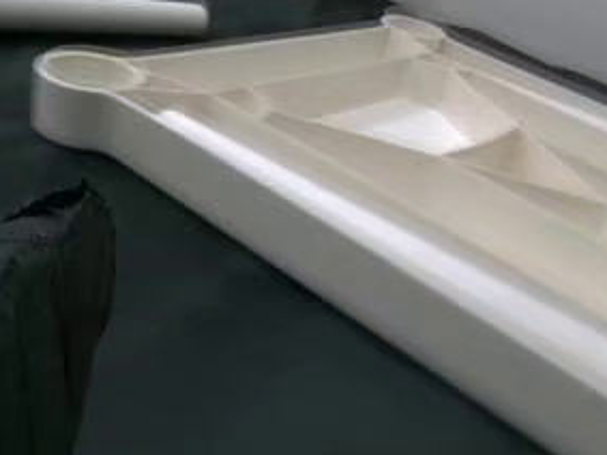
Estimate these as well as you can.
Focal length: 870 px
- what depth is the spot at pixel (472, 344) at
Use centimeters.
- Estimated at 32.4 centimeters.
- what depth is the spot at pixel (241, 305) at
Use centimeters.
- Estimated at 36.0 centimeters.
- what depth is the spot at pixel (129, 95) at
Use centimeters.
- Estimated at 43.2 centimeters.
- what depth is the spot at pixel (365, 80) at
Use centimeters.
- Estimated at 57.1 centimeters.
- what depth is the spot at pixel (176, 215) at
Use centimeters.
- Estimated at 40.8 centimeters.
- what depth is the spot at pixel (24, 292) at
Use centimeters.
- Estimated at 8.1 centimeters.
